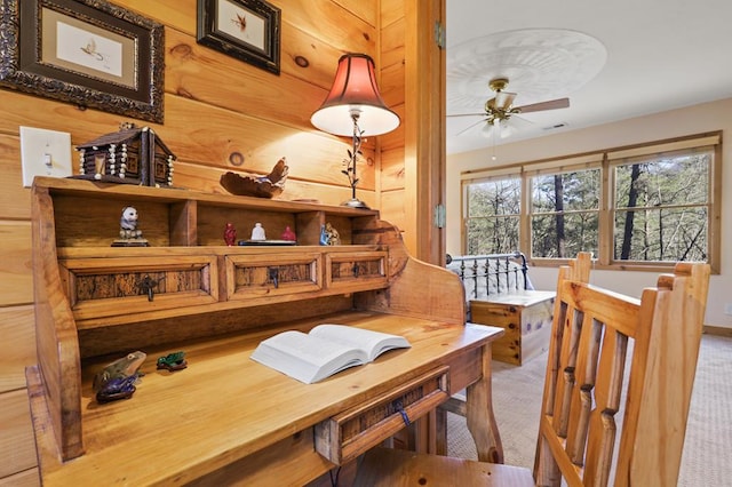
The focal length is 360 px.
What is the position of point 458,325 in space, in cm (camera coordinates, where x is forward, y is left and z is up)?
(117, -30, -27)

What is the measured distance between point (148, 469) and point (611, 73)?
417 cm

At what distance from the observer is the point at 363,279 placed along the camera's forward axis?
127cm

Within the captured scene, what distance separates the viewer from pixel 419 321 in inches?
48.7

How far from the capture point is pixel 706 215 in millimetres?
4016

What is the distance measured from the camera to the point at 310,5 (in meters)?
1.40

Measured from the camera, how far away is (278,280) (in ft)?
3.39

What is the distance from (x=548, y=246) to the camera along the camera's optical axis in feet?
17.1

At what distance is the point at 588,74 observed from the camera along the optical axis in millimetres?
3143

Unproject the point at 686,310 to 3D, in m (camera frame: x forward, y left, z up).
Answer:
(0.54, -0.48, -0.10)

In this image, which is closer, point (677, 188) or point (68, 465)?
point (68, 465)

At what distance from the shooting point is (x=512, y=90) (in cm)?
346

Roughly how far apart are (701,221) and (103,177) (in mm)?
5451

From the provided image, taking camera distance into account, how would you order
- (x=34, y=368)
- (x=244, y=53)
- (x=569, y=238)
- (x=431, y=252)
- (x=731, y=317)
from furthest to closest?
(x=569, y=238), (x=731, y=317), (x=431, y=252), (x=244, y=53), (x=34, y=368)

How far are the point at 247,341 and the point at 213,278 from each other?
0.24 m

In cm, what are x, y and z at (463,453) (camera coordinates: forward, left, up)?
(180, -49, -105)

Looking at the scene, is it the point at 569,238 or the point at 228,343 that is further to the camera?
the point at 569,238

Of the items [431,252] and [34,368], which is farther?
[431,252]

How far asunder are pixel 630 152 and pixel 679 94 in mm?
821

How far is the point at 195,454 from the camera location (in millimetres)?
477

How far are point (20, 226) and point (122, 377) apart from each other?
0.46m

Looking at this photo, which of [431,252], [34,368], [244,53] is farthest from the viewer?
[431,252]

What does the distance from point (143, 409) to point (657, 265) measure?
17.5 ft
